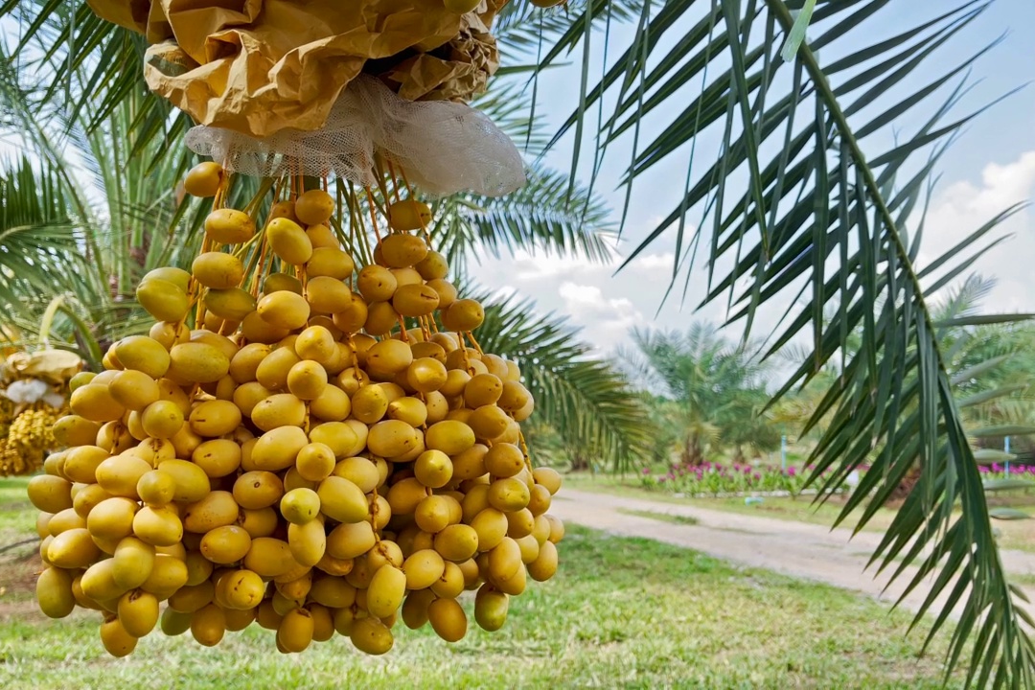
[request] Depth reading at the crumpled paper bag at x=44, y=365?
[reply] 411 centimeters
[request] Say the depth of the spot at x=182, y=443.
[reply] 221 centimeters
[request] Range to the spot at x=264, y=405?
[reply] 221 centimeters
